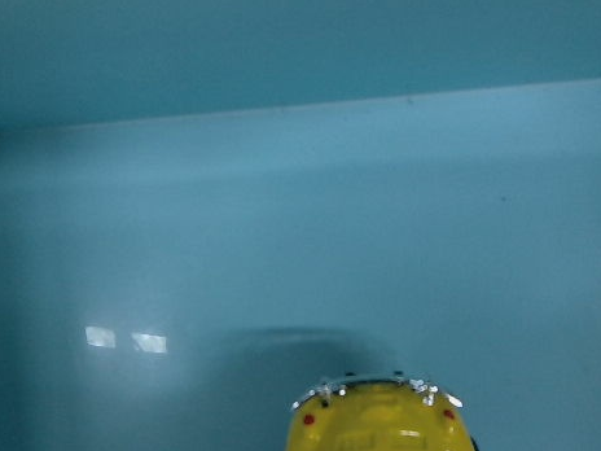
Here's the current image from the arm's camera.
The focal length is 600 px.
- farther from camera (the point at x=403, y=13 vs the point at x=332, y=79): The point at x=332, y=79
